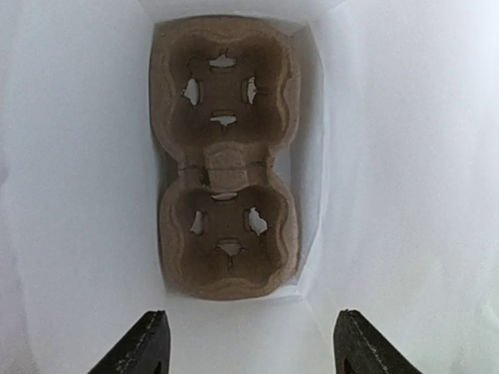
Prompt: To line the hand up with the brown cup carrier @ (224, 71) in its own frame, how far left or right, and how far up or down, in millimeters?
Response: 20 millimeters left / 38 millimeters up.

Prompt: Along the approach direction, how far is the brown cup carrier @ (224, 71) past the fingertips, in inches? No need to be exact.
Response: Approx. 8 inches.

